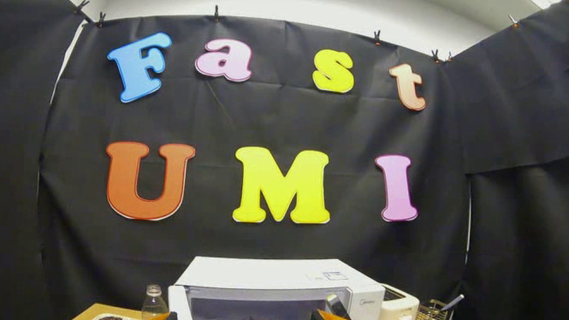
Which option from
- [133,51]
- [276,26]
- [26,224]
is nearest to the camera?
[26,224]

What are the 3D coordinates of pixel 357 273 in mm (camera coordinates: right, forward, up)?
(173, 556, -284)

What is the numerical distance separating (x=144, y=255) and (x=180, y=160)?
14.62 inches

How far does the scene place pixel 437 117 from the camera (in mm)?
1118

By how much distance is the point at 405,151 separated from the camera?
1.038m

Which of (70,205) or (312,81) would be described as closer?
(70,205)

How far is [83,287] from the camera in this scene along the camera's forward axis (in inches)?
24.38

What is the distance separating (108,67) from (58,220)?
0.672m

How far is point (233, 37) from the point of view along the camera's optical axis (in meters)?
1.044

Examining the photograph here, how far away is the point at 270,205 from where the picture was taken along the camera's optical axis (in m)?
0.887

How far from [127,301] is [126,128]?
2.181ft

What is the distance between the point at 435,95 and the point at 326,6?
758mm

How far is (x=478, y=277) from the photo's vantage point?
0.847 metres

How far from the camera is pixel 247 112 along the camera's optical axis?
3.193 feet

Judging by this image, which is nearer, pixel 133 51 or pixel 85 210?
pixel 85 210

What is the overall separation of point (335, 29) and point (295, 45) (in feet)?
0.927

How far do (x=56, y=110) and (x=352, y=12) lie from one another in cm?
150.2

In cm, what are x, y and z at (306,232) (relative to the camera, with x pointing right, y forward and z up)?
(7.8, 88.6, -27.3)

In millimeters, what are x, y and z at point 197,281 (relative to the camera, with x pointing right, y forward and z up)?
(-156, 432, -248)

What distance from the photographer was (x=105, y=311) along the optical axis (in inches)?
21.55

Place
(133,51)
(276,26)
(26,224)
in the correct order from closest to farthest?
(26,224)
(133,51)
(276,26)

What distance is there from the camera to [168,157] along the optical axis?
840 mm

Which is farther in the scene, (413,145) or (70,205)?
(413,145)
